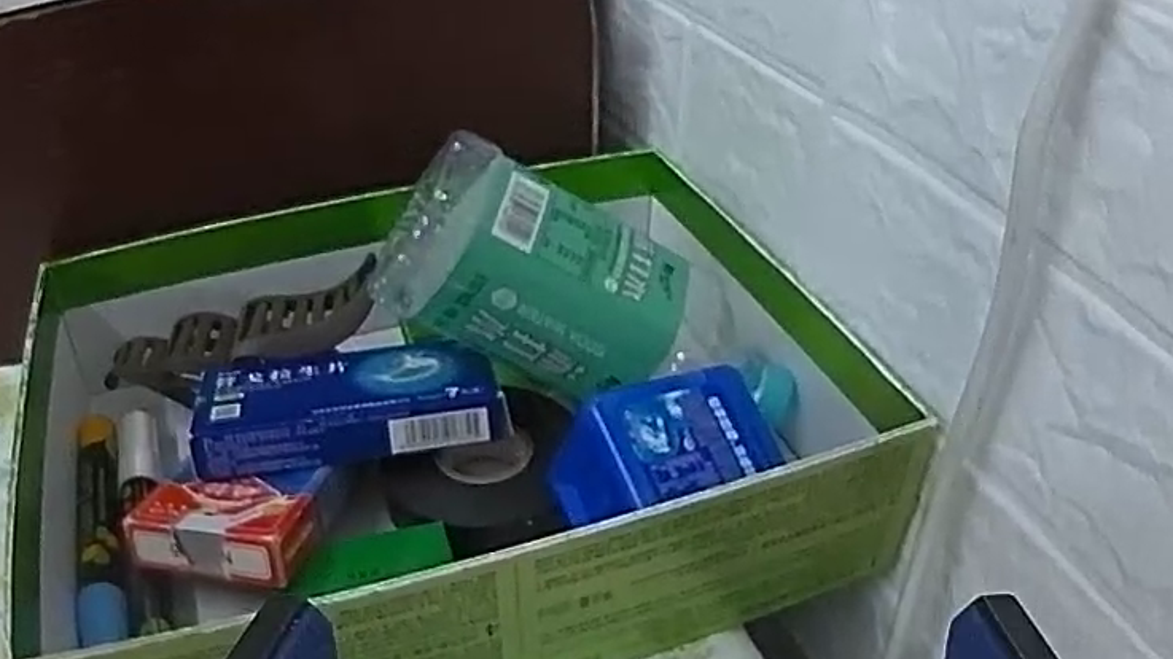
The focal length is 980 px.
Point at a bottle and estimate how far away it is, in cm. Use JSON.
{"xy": [495, 260], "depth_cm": 30.1}
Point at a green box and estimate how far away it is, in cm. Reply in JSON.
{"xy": [470, 634], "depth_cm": 25.7}
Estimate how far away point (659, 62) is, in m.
0.427
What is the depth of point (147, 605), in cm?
28.2
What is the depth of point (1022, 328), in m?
0.259
